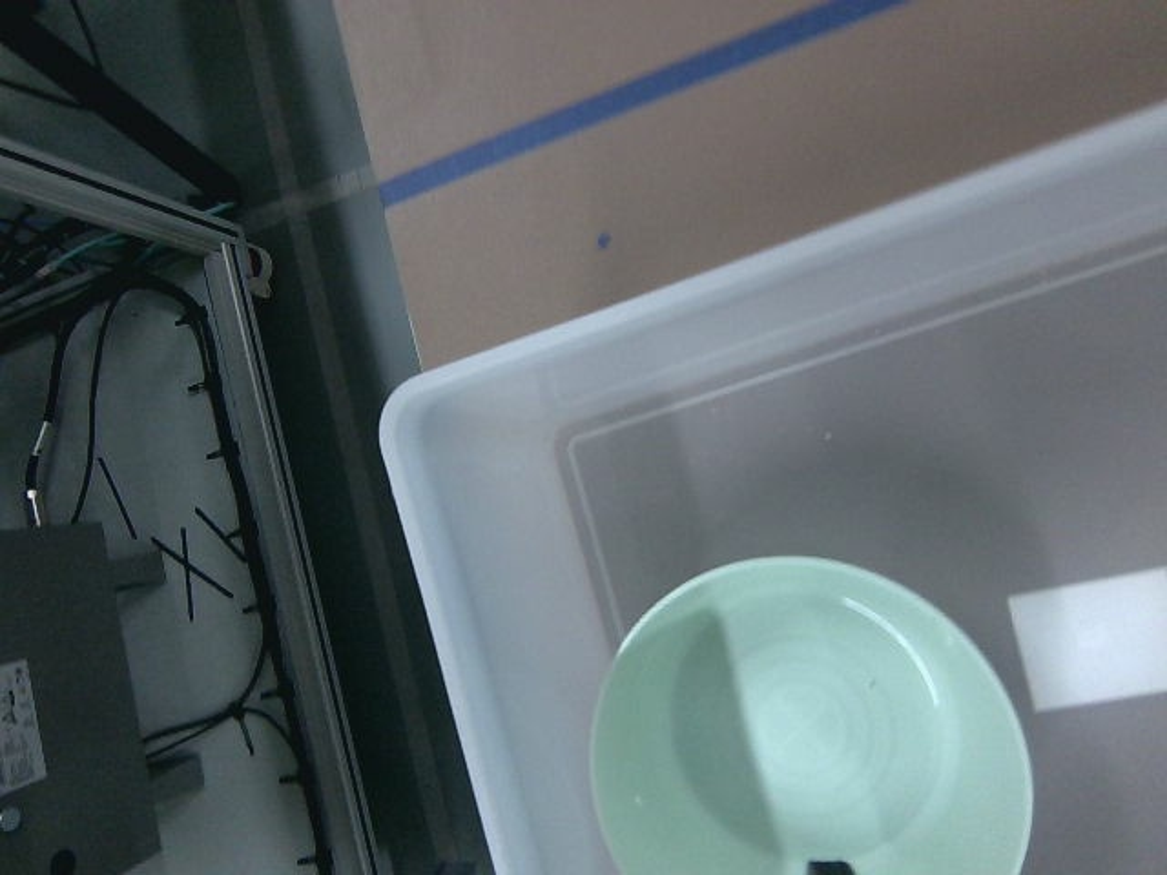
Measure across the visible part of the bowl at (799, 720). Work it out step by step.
True size ≈ 12.1 cm
Edges: (595, 716), (1014, 716)
Size in pixels = 1014 - 595 = 419 px
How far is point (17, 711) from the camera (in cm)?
99.4
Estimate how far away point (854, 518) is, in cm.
27.5
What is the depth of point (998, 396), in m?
0.263
